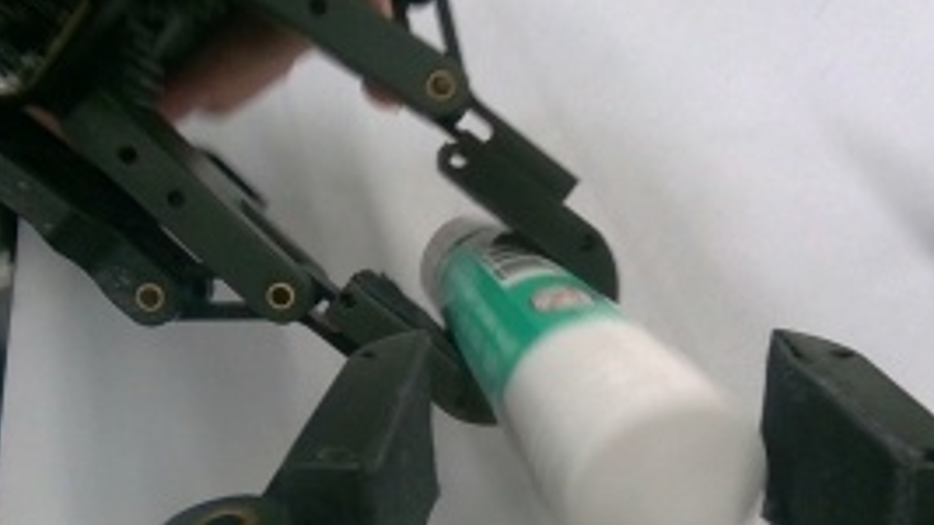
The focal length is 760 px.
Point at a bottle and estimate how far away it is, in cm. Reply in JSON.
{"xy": [638, 442], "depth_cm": 9.4}
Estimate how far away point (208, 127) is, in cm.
29.1
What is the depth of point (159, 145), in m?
0.12
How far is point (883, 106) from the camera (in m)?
0.25
